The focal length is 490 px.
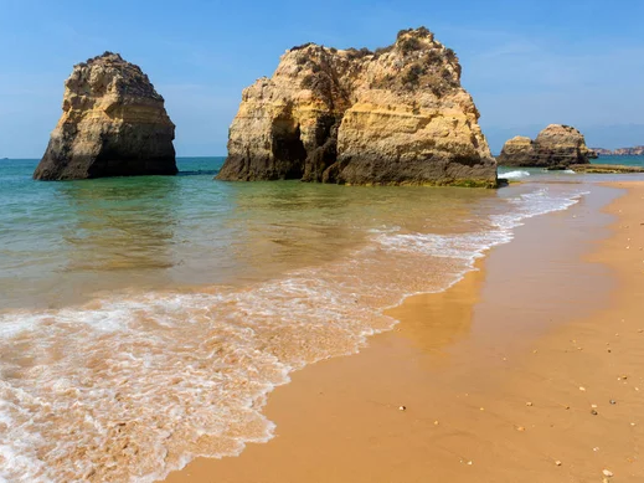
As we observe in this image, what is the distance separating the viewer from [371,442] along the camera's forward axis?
3082mm

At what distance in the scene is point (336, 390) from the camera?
3.81m

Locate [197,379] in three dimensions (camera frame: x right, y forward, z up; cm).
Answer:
(-99, 399, -110)

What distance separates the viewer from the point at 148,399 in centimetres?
366

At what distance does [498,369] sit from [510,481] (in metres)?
1.52

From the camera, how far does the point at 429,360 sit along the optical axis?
4337 mm

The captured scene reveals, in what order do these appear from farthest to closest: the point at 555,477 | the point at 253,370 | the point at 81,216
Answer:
the point at 81,216, the point at 253,370, the point at 555,477

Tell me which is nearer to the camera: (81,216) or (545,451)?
(545,451)

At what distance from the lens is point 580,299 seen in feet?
19.8

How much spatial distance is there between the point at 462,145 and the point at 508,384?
23.6 m

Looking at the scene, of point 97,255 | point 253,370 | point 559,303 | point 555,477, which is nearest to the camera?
point 555,477

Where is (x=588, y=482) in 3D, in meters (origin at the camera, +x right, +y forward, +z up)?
(1.46, 2.65, -1.31)

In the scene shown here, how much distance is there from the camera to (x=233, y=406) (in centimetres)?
357

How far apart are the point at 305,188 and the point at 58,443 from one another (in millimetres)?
23052

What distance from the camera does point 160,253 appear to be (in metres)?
9.24

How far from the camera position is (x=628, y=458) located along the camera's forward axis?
9.28 feet

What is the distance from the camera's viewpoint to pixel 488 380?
390cm

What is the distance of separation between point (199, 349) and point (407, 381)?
1.95m

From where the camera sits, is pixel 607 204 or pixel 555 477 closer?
pixel 555 477

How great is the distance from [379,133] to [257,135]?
879cm

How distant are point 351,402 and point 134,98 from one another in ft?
125

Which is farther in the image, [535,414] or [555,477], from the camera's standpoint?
[535,414]

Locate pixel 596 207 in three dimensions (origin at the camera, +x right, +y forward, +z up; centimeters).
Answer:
(937, 1659, 115)
